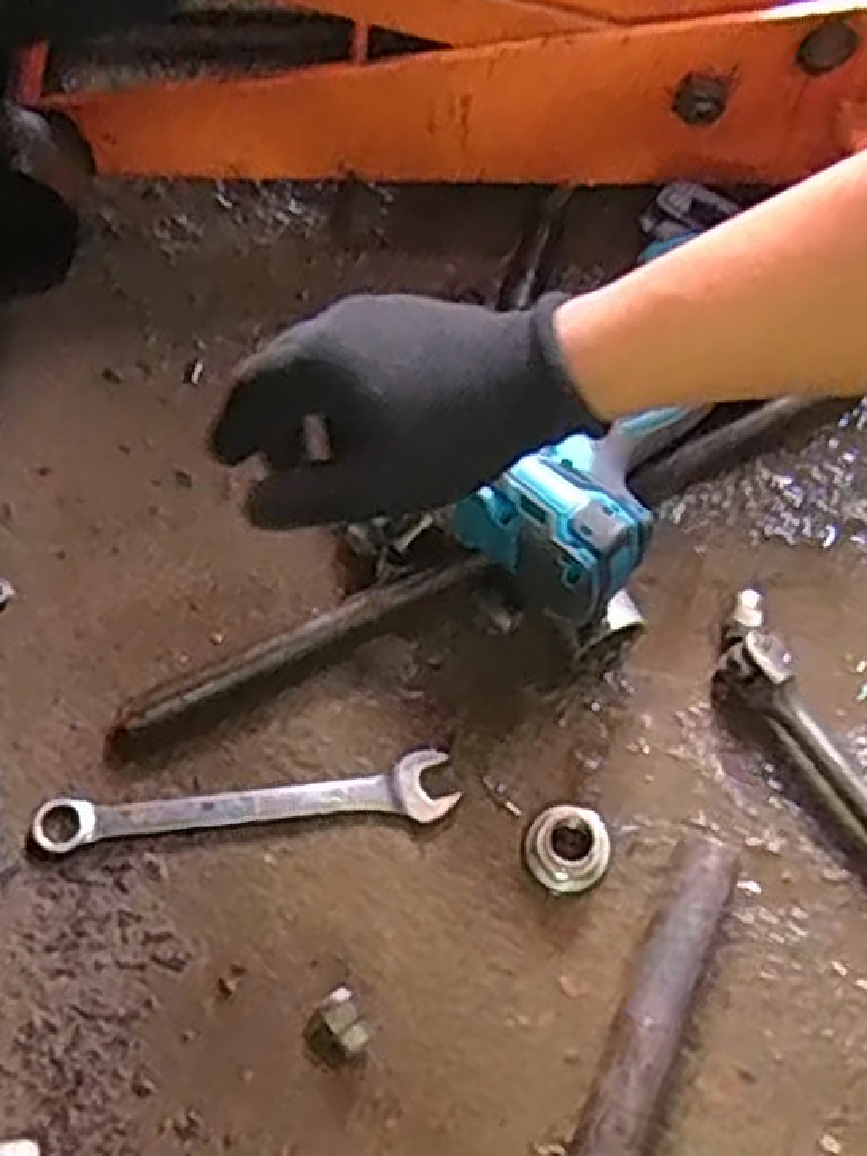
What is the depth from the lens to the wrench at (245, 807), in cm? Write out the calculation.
Edge pixels: (29, 831), (461, 794)
Real size across the view ≈ 21.6 cm
Size in pixels = √((461 − 29)² + (831 − 794)²) = 434 px
Focal length ≈ 1160 px
Distance from the camera = focal length × real size ÷ size in pixels = 1160 × 21.6 ÷ 434 = 57.7 cm
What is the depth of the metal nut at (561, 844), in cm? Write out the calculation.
Edge pixels: (566, 804), (566, 896)
Real size across the view ≈ 4.6 cm
Size in pixels = 896 − 804 = 92 px
Distance from the camera = focal length × real size ÷ size in pixels = 1160 × 4.6 ÷ 92 = 58.0 cm
